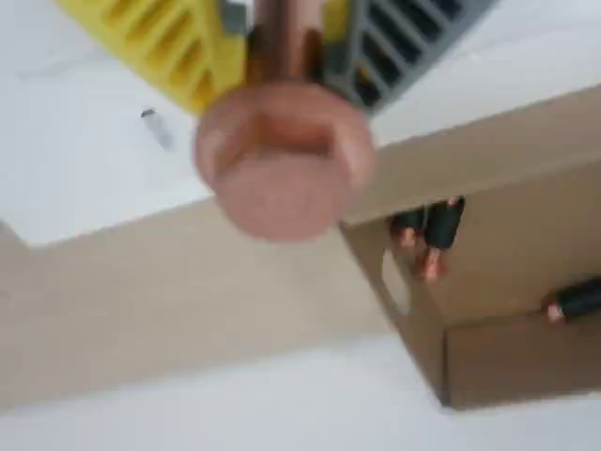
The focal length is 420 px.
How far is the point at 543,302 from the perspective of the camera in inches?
14.45

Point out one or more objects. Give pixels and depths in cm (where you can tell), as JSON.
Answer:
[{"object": "bolt", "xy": [282, 160]}, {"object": "box", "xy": [488, 319], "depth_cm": 37.2}]

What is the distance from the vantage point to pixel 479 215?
33.0cm

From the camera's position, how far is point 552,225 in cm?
32.9

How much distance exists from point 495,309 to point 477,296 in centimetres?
2.2

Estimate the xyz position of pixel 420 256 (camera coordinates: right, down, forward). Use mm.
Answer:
(101, 27, 358)

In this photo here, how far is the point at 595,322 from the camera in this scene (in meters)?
0.338

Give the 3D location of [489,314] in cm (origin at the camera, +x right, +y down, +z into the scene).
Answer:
(16.9, 7.9, 38.0)

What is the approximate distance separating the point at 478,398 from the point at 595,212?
0.166m

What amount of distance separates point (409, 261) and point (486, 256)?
0.201ft

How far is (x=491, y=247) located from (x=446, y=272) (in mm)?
40

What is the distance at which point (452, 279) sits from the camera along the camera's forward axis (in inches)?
14.36

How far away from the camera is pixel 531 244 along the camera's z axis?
0.340m

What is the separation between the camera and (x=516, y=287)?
0.363 m

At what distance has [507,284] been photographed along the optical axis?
0.362m
